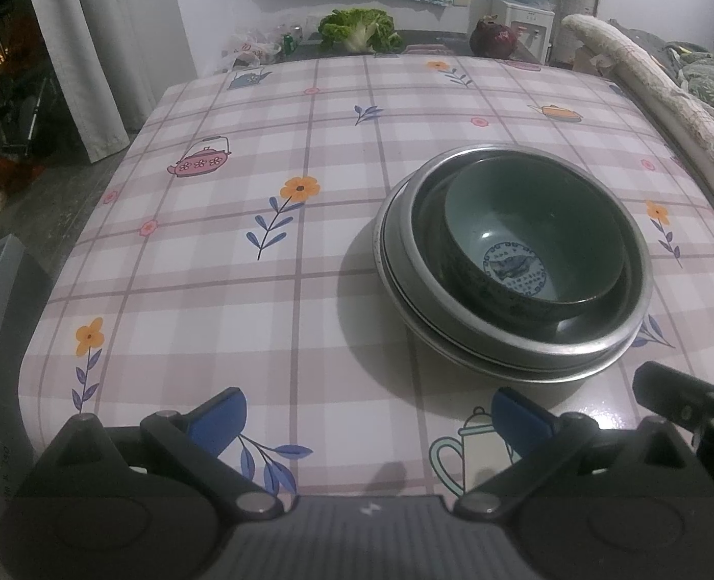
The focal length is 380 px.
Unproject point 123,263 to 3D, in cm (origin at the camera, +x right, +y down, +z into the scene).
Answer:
(-20.9, -2.6, 29.5)

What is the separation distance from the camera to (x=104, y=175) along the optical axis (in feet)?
4.138

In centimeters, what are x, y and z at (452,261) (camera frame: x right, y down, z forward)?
(5.0, -1.5, 19.5)

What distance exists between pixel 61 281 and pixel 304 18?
80.46 inches

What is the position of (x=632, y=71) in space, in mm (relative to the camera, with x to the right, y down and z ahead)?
(509, -418, 484)

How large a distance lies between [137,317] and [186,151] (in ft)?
0.750

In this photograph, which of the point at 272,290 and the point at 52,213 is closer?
the point at 272,290

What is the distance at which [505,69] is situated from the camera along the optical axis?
49.9 centimetres

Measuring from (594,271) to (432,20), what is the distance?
83.43 inches

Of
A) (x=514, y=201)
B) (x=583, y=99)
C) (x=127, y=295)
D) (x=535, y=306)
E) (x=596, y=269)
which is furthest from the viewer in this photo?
(x=583, y=99)

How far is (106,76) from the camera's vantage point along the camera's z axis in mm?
1144

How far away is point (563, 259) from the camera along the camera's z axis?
0.768ft

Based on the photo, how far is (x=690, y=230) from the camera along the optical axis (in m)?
0.286

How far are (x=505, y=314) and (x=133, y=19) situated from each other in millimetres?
1828

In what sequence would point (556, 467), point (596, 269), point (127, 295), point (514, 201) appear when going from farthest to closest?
1. point (127, 295)
2. point (514, 201)
3. point (596, 269)
4. point (556, 467)

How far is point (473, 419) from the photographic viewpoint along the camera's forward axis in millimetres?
206

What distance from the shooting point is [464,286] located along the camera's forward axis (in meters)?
0.191

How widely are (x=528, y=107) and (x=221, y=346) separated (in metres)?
0.456

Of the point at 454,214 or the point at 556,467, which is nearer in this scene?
the point at 556,467

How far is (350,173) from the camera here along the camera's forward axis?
34.2 cm

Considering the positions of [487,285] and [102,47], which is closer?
[487,285]

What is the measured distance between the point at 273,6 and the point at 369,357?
7.127 feet

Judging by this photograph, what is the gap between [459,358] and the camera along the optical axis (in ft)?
0.633
